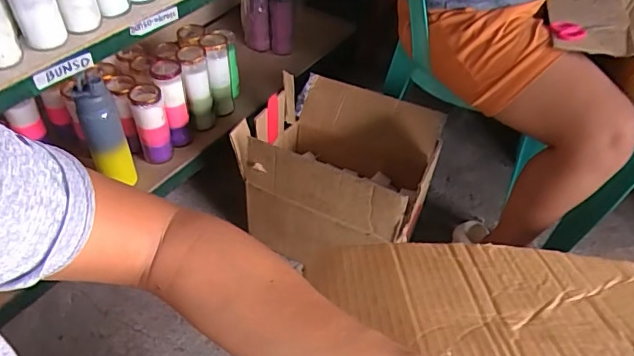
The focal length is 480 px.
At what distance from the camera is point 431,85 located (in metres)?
1.13

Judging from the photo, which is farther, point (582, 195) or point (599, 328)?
point (582, 195)

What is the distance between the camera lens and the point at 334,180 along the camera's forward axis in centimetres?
98.7

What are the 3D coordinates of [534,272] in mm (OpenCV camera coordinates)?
(187, 82, 428)

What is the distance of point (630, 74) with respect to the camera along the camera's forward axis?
90.4cm

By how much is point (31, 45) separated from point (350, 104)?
72.9cm

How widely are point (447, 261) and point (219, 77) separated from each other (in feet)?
3.30

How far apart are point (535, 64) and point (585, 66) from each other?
0.271 feet

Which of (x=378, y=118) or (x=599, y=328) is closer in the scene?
(x=599, y=328)

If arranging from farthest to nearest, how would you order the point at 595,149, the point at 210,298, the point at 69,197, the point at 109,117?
the point at 109,117
the point at 595,149
the point at 210,298
the point at 69,197

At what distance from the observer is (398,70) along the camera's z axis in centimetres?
120.9

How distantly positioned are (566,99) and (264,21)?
99.1 cm

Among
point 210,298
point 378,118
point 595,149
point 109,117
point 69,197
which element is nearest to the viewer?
point 69,197

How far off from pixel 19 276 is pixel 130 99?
3.018 ft

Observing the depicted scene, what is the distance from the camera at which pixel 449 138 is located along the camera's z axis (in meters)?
1.63

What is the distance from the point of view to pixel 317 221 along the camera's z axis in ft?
3.51

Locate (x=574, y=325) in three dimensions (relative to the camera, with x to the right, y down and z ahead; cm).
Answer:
(19.4, 11.2, 37.7)

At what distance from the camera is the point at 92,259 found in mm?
304

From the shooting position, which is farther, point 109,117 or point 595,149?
point 109,117

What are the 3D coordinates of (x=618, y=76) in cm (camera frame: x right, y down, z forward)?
(55.1, -18.6, 91.4)

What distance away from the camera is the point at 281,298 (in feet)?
1.04

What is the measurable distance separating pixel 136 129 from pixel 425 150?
2.297ft

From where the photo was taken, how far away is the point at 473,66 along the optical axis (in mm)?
969
